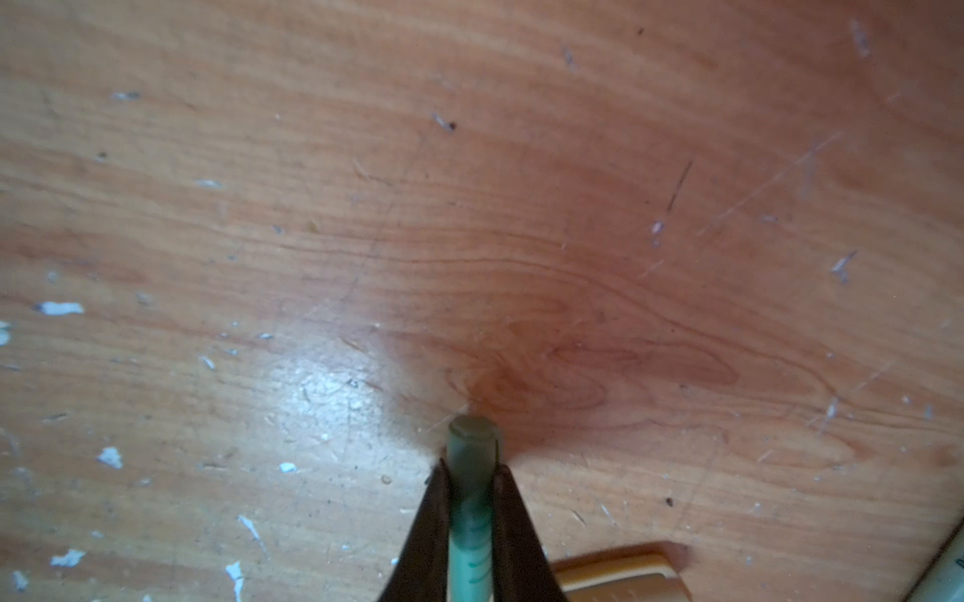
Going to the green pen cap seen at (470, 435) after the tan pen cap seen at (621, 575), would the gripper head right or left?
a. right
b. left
b
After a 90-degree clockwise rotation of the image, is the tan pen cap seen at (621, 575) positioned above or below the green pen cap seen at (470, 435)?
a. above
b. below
b
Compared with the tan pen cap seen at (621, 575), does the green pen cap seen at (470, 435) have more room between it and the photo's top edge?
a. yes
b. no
b
